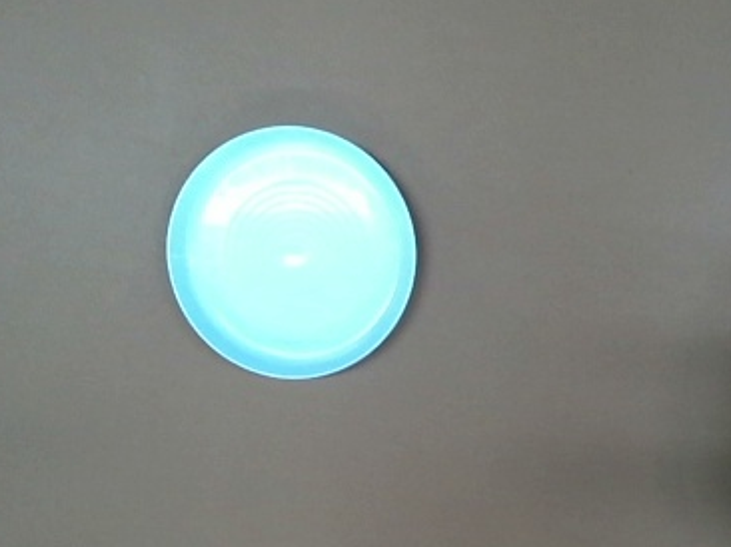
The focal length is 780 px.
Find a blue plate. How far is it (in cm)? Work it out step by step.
Position in the image: (290, 250)
Endpoints: (292, 126), (292, 378)
Size in the image = 378 - 126 = 252 px
Physical size ~ 18.5 cm
Depth = focal length * physical size / size in the image = 780 * 18.5 / 252 = 57.3 cm
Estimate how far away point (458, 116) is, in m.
0.572
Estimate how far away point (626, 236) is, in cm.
58.5
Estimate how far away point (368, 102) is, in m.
0.571
